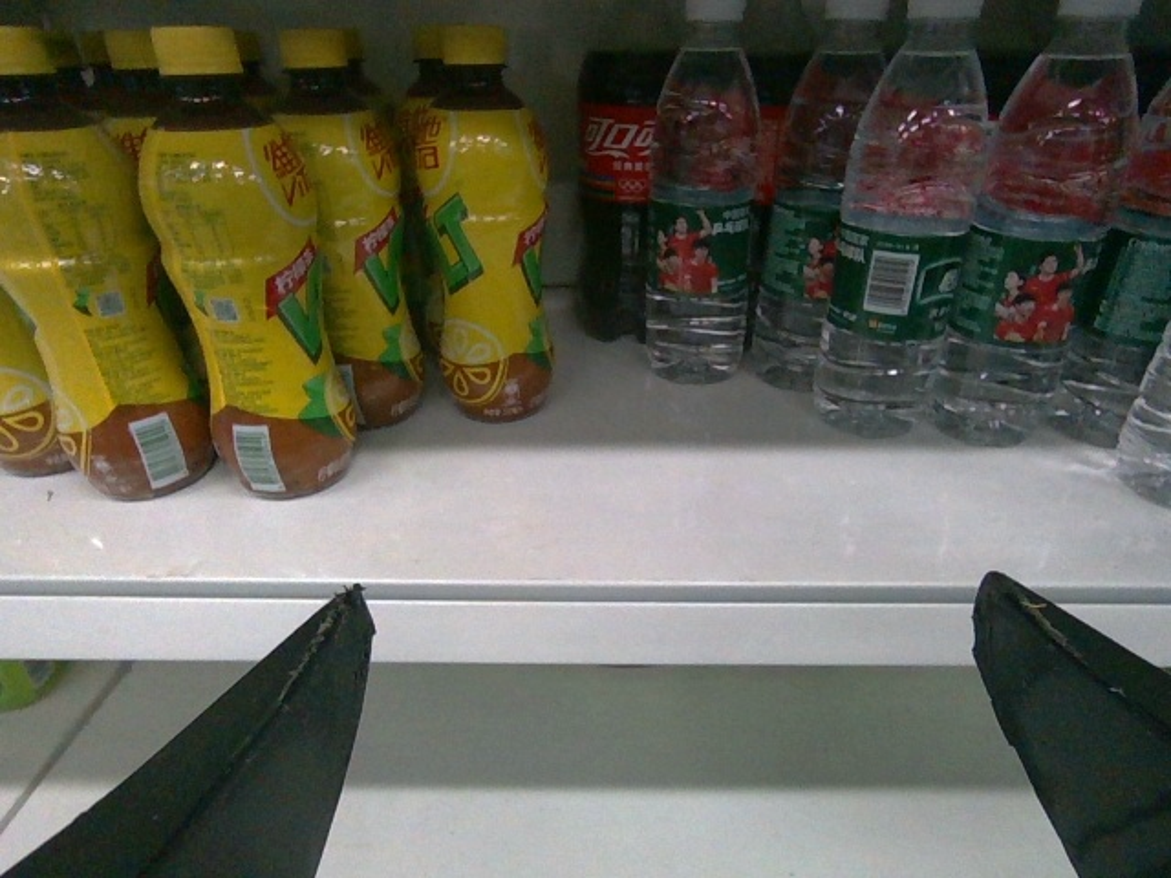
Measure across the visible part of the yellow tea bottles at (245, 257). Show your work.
Actual size ≈ 6.1 cm
Edge pixels: (172, 279), (316, 237)
Apparent size = √((316 - 172)² + (279 - 237)²) = 150 px
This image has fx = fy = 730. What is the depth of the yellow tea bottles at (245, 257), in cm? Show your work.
Depth = focal length × actual size / apparent size = 730 × 6.1 / 150 = 29.7 cm
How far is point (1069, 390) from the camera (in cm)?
40.7
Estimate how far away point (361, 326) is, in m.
0.389
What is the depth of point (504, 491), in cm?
37.4
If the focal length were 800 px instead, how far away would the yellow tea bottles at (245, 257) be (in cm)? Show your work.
Depth = focal length × actual size / apparent size = 800 × 6.1 / 150 = 32.5 cm
